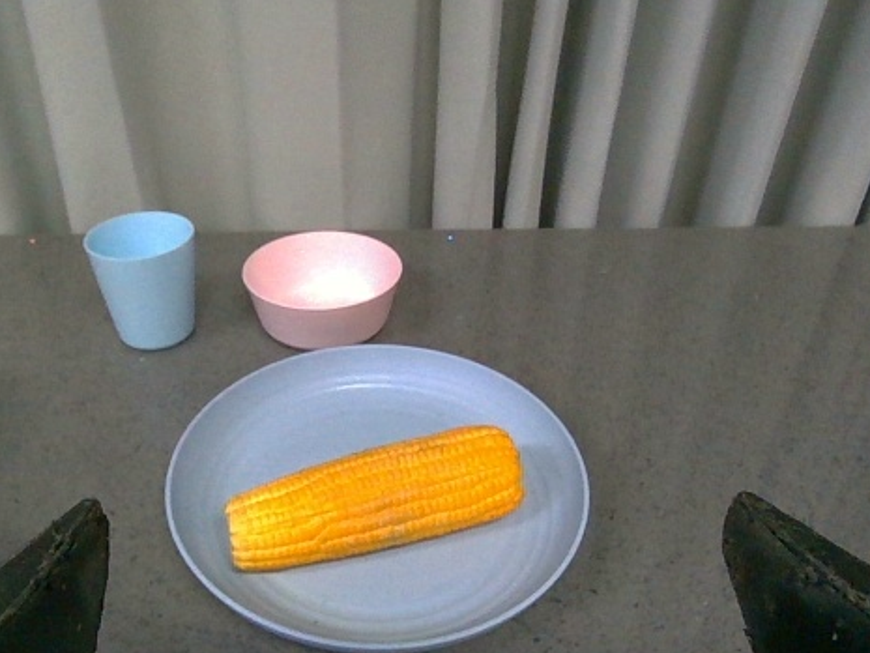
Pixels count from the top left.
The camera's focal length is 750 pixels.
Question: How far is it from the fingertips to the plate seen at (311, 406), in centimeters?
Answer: about 37.8 centimeters

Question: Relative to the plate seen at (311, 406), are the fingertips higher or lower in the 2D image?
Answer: lower

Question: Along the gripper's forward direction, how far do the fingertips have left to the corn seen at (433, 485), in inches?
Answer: about 8.3 inches

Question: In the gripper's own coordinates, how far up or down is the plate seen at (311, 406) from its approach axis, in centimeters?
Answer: 20.1 centimeters down

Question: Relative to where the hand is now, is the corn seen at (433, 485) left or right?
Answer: right

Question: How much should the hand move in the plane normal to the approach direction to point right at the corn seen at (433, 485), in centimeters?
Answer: 3.1 centimeters right, 17.4 centimeters down

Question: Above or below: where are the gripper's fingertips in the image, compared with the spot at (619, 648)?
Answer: above

